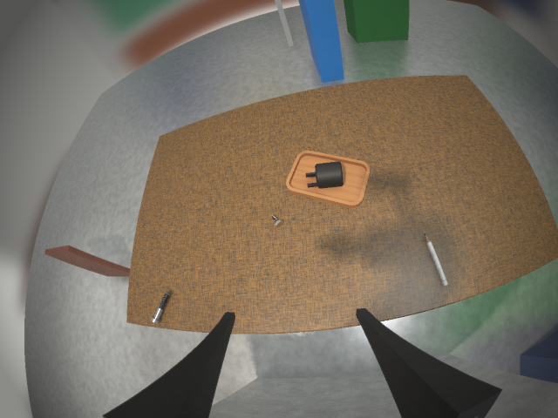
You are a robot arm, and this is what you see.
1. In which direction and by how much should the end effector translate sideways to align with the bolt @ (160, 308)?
Left by 24.5 centimeters.
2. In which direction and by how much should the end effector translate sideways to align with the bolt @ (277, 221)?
Left by 1.6 centimeters.
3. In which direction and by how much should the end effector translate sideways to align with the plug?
Right by 6.7 centimeters.
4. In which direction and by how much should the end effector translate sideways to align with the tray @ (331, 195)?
Right by 8.0 centimeters.
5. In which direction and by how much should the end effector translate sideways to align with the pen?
Right by 23.5 centimeters.
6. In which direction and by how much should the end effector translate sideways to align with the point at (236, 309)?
Left by 8.5 centimeters.
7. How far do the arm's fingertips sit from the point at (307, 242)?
About 24.2 centimeters.
